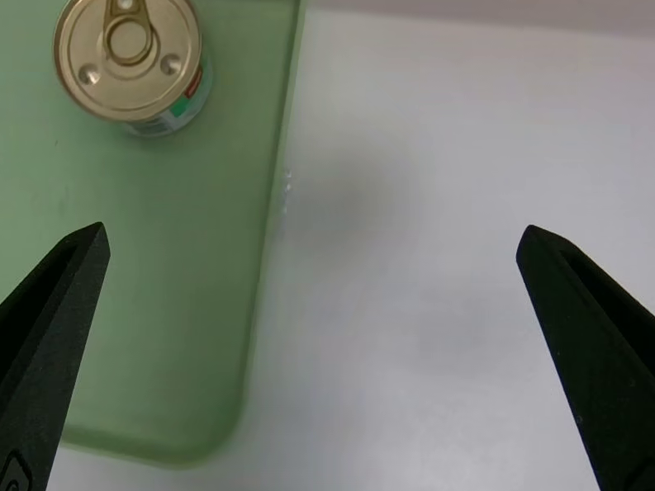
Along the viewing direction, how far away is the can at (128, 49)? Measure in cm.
22.6 cm
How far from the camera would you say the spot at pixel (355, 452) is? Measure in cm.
25.1 cm
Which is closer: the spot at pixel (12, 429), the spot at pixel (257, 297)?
the spot at pixel (12, 429)
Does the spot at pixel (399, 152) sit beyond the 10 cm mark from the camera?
yes
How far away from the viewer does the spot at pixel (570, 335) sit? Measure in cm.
10.3 cm
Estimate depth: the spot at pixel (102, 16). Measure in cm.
22.6 cm
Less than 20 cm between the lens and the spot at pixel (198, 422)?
no
